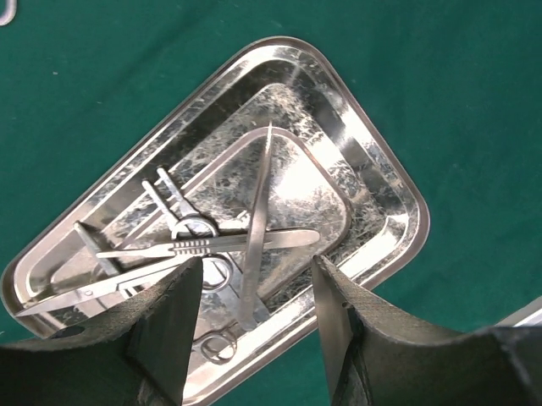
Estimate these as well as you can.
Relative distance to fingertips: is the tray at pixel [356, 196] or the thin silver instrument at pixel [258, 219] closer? The thin silver instrument.
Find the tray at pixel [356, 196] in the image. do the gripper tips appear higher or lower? Lower.
